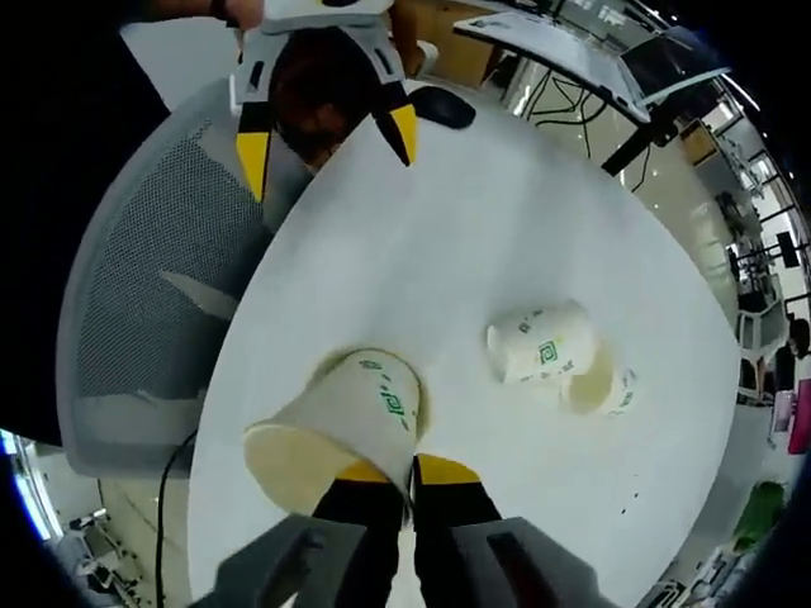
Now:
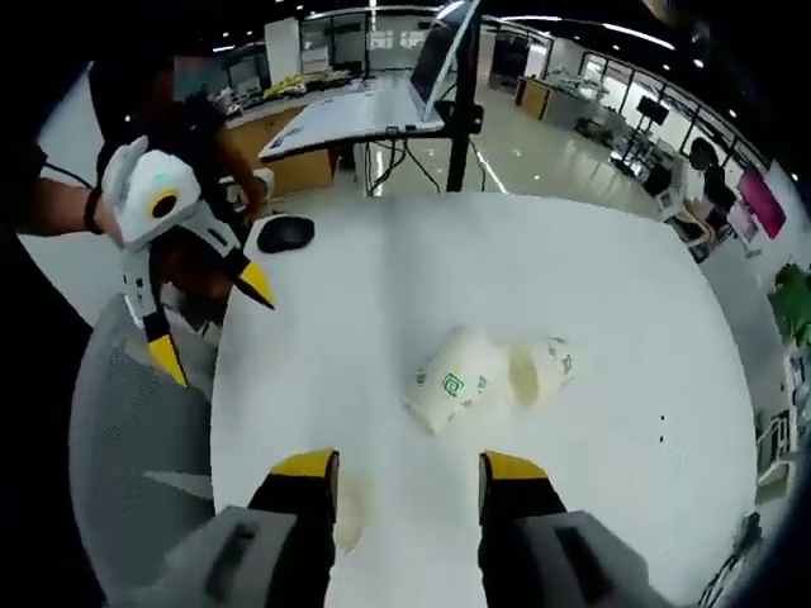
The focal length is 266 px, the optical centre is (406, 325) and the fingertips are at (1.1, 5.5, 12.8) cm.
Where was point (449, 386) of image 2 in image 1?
[545, 352]
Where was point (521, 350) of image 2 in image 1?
[607, 361]
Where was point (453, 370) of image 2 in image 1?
[556, 340]
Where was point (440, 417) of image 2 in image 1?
[518, 372]
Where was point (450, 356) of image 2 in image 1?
[560, 326]
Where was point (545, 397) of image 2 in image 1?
[596, 414]
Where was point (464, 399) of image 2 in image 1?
[544, 370]
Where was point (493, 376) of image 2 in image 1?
[577, 367]
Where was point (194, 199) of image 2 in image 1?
[379, 10]
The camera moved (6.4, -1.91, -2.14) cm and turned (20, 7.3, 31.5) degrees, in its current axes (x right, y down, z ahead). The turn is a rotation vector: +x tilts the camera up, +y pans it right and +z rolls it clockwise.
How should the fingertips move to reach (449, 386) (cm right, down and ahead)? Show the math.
In image 1: (545, 352)
Lens distortion: too large to triangulate
Estimated depth ≈ 21.7 cm
Right of the camera ≈ 3.6 cm
Down from the camera ≈ 5.1 cm
Offset = (right, down, depth) - fingertips = (3.6, 5.1, 21.7) - (1.1, 5.5, 12.8) = (2.5, -0.4, 8.9) cm
Is that point where the fingertips would close? no
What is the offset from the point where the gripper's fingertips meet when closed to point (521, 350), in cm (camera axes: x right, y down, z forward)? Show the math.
In image 1: (607, 361)
Lens distortion: too large to triangulate
Estimated depth ≈ 22.7 cm
Right of the camera ≈ 10.5 cm
Down from the camera ≈ 2.3 cm
Offset = (right, down, depth) - fingertips = (10.5, 2.3, 22.7) - (1.1, 5.5, 12.8) = (9.4, -3.2, 9.9) cm
Is that point where the fingertips would close? no
